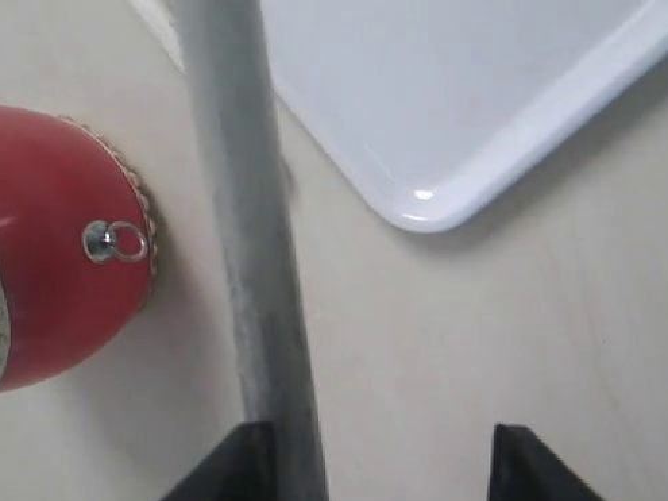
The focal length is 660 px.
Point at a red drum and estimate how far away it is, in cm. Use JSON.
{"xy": [53, 226], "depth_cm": 28.1}
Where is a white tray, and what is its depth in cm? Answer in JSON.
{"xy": [433, 100], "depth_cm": 26.2}
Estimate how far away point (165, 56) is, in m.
0.307
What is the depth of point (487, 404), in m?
0.305
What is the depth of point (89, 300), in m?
0.300
